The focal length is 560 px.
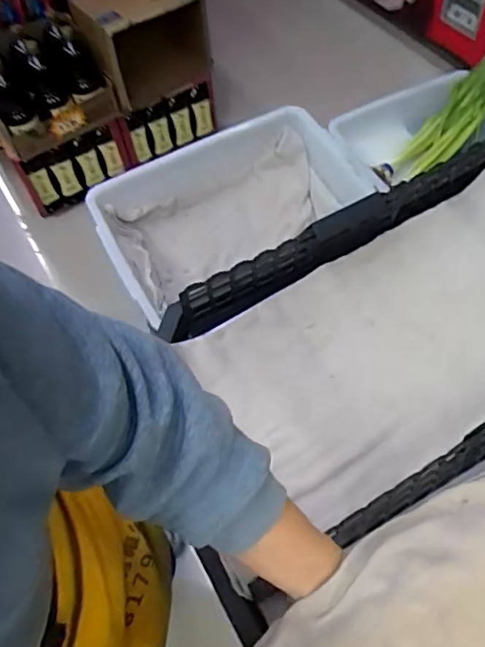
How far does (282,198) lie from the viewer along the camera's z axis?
3.971 feet

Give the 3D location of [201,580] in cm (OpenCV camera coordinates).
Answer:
(-8.7, 54.5, 117.6)

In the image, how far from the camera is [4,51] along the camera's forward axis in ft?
5.481

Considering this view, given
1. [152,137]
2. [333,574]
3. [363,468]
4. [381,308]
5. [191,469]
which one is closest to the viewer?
[191,469]

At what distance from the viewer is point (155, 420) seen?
374 mm

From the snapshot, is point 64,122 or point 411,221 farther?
point 64,122

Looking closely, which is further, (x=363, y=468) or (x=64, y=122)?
(x=64, y=122)

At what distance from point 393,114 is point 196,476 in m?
1.136

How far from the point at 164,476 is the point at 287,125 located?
941mm

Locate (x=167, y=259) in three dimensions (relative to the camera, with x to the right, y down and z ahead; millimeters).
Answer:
(-158, -133, 1182)

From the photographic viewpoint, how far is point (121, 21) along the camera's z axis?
65.58 inches

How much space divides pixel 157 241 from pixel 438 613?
91.4 centimetres

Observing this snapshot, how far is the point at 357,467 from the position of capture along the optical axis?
0.758m

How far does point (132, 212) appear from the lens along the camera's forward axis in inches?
45.50

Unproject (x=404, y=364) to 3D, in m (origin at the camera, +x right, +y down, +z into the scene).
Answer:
(0.241, 0.061, 0.829)

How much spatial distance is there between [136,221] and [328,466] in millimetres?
661

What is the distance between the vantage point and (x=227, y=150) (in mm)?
1189

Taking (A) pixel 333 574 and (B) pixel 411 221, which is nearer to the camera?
(A) pixel 333 574

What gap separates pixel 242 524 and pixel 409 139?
1.136 meters

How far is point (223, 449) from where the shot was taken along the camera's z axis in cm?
42.6

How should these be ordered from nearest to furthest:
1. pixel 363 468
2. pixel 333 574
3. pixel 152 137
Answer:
1. pixel 333 574
2. pixel 363 468
3. pixel 152 137

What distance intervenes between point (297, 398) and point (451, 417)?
0.703ft

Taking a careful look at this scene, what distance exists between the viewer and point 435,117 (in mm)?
1258
